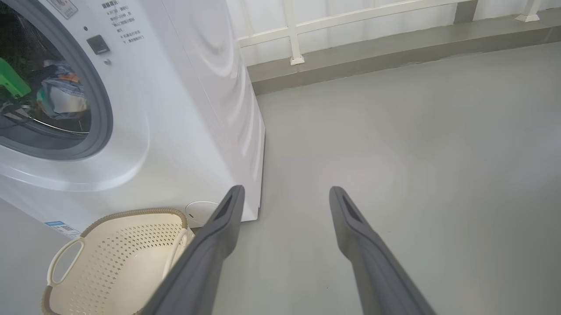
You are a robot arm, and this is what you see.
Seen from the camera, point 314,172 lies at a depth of 589 mm.
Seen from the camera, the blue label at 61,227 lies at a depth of 541 mm.
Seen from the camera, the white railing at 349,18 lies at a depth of 874 mm.
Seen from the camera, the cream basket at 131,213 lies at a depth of 473 mm.
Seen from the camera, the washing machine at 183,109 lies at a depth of 306 mm.
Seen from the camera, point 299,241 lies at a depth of 456 mm.
